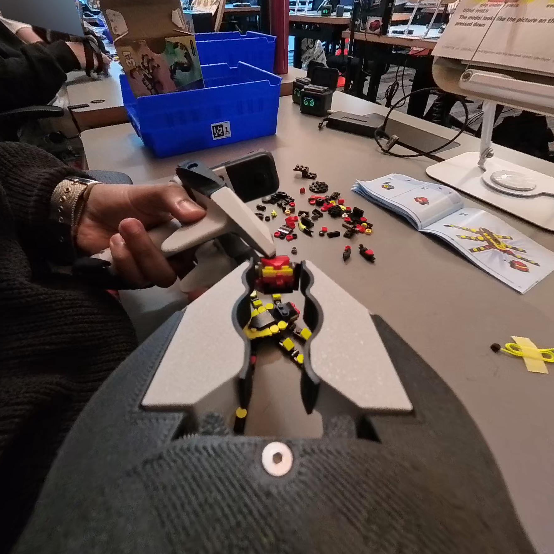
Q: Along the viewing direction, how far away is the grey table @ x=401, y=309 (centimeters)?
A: 26.0 centimeters.
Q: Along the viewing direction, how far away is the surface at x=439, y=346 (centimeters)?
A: 23.1 centimeters.
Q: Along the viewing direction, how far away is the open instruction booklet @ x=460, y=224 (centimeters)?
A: 34.0 centimeters.
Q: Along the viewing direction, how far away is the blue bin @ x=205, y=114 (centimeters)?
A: 49.1 centimeters.
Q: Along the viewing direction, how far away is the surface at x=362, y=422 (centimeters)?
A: 6.2 centimeters.
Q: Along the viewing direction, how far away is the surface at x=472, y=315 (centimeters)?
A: 25.4 centimeters.
